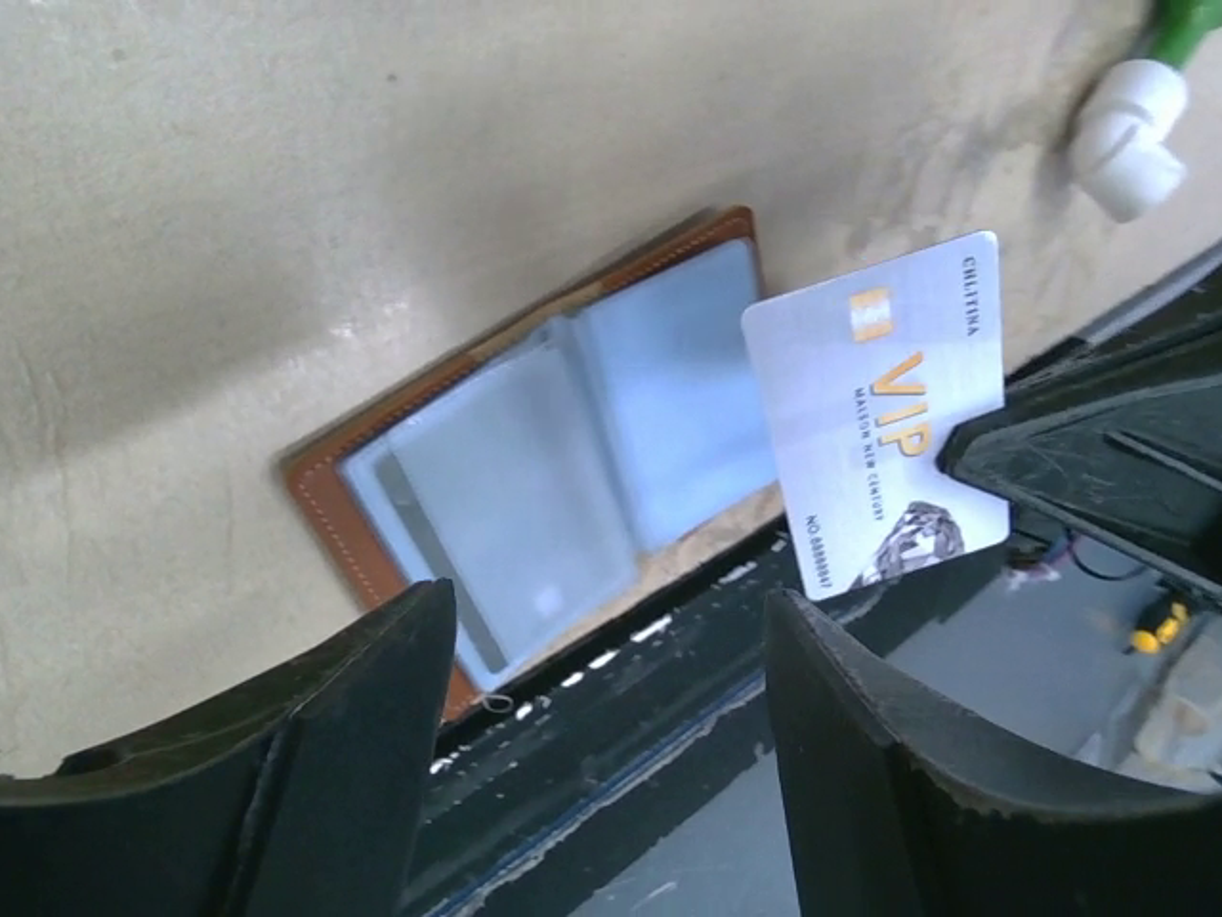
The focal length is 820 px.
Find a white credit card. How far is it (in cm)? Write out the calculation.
Location: (877, 344)
Edges: (774, 445), (1001, 392)
Size in the image = √((1001 − 774)² + (445 − 392)²) = 233 px
Physical size ≈ 5.3 cm
Distance = focal length × physical size / size in the image = 820 × 5.3 / 233 = 18.7 cm
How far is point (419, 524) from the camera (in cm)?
22.0
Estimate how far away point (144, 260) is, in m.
0.168
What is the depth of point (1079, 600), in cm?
60.9
